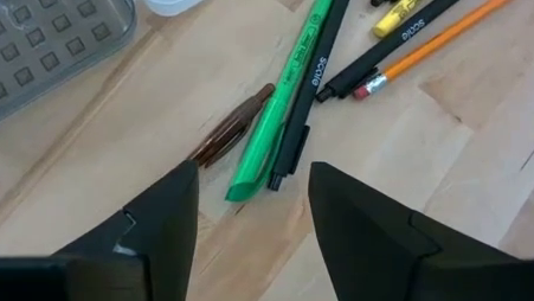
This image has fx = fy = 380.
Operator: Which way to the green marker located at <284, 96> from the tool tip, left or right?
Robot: The answer is right.
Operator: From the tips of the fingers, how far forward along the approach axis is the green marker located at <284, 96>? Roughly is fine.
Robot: It's 12 centimeters.
